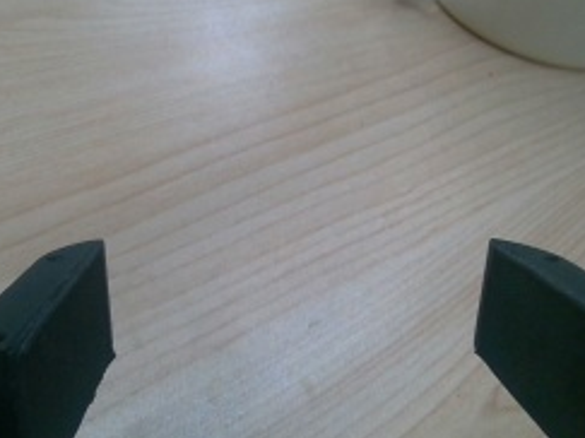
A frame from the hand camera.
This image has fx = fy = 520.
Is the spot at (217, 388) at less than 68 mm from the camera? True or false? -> False
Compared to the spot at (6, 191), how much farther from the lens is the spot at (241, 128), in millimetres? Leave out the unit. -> 42
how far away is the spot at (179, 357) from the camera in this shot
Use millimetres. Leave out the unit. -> 152
